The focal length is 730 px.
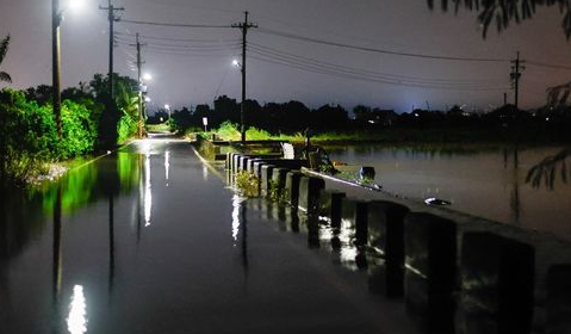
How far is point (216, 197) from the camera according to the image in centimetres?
1878

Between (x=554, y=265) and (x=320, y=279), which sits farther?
(x=320, y=279)

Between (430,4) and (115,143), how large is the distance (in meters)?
48.6

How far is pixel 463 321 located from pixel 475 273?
0.59 m

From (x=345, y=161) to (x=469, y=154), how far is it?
43.1ft

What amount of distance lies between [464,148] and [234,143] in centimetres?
1979

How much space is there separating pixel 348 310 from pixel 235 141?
49208 millimetres

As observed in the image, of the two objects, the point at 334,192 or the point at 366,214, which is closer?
the point at 366,214

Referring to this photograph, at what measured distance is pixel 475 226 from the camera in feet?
40.5

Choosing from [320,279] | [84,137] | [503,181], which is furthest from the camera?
[84,137]

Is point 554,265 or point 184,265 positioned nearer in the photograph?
point 554,265

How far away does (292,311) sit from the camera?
281 inches

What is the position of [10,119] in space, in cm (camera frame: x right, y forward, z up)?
(-865, 2325, 149)

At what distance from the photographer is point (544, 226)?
1734 centimetres

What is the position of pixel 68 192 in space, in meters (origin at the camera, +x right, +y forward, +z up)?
(-5.74, 19.59, -0.67)

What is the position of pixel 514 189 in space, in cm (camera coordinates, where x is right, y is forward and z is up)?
(833, 2620, -81)

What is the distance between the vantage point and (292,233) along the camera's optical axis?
12429 mm

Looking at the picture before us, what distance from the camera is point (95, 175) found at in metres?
25.6

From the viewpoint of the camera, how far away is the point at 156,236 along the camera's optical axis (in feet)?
40.1

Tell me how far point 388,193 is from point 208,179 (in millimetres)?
8432

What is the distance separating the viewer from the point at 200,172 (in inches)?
1117

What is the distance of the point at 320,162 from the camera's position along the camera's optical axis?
96.8ft

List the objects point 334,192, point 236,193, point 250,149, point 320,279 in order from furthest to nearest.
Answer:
1. point 250,149
2. point 236,193
3. point 334,192
4. point 320,279
